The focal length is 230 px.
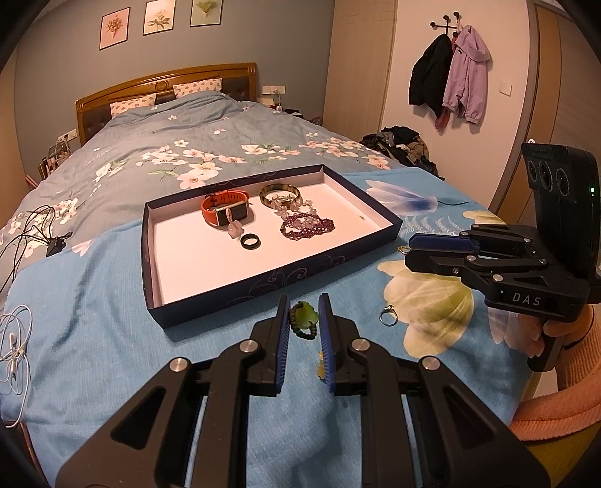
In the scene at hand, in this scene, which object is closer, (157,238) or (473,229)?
(473,229)

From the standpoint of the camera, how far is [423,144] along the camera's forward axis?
1.47 meters

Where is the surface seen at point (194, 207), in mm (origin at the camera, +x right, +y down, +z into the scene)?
(-156, -51, 304)

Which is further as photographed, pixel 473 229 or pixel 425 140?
pixel 425 140

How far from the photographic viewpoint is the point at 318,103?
235.8cm

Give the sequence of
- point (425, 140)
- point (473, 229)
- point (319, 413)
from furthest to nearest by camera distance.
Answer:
point (425, 140)
point (473, 229)
point (319, 413)

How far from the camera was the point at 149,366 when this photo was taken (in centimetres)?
13.9

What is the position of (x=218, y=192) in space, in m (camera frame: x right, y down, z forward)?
(-0.124, -0.074, 0.316)

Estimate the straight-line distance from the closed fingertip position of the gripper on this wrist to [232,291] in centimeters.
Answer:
8.2

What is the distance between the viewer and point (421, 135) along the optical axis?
4.941 feet

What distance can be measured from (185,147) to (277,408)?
87.1 centimetres

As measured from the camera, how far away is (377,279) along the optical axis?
240 mm

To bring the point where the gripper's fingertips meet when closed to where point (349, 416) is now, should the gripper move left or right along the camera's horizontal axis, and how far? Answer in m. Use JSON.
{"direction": "right", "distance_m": 0.034}

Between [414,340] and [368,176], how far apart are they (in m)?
0.35

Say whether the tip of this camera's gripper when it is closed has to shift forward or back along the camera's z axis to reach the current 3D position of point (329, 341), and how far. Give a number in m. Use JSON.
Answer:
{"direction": "back", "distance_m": 0.046}

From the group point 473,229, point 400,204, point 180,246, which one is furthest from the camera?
point 400,204

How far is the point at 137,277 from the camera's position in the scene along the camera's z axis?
206 millimetres

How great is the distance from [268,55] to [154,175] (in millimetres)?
2118

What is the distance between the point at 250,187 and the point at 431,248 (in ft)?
0.88

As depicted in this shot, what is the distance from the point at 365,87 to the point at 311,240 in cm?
218.7

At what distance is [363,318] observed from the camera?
0.20 metres

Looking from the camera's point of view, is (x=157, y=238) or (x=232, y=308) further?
(x=157, y=238)

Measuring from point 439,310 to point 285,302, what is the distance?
18.8 centimetres

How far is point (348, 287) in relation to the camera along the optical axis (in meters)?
0.23

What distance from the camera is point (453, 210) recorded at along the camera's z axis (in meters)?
0.39

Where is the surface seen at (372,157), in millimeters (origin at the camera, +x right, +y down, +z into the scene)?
(268, -331, 828)

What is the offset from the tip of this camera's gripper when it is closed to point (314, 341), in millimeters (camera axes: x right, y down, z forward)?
(9, 48, 50)
